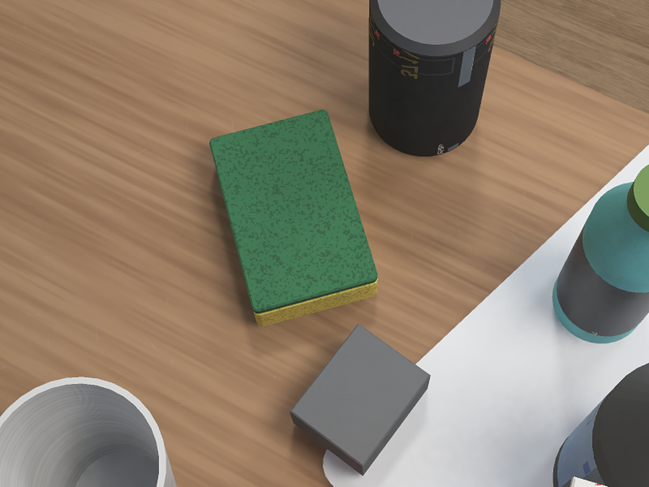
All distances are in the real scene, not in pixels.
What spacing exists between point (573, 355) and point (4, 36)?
40.1cm

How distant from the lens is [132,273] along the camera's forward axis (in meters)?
0.61

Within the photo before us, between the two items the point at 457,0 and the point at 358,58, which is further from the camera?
the point at 358,58

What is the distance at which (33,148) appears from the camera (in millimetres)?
645

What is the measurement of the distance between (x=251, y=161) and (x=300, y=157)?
2.8 cm

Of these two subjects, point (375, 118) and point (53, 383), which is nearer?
point (53, 383)

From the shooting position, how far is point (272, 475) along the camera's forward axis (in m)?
0.57

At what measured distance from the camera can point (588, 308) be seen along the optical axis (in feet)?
1.79

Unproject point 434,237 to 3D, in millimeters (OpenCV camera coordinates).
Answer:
(63, -4, 614)

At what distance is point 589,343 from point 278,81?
0.24m

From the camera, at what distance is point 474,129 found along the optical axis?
63.8 cm

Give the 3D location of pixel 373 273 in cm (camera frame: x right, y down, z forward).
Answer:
(2.7, 1.6, 57.5)

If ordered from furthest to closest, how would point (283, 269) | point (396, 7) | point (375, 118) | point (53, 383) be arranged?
point (375, 118) → point (283, 269) → point (396, 7) → point (53, 383)

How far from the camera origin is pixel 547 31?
5.676 ft

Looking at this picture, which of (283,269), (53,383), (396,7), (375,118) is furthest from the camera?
(375,118)

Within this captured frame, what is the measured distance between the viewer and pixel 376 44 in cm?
54.5

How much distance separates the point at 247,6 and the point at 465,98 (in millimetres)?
176

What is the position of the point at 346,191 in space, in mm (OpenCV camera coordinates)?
(12, -29, 593)

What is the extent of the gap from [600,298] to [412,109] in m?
0.14

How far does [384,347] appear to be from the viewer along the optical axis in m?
0.56

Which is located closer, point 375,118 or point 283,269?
point 283,269

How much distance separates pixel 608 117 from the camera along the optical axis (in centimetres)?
63.8

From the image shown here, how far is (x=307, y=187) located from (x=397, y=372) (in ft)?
0.38
